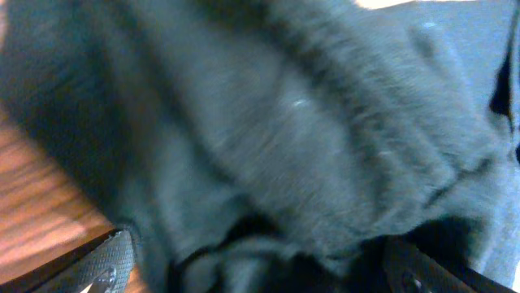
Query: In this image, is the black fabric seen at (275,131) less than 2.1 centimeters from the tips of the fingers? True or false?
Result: False.
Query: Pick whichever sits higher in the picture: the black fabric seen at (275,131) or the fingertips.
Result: The black fabric seen at (275,131).
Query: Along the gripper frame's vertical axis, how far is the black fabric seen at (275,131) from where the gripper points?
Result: 3.3 centimeters up.
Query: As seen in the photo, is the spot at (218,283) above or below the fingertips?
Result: Below.
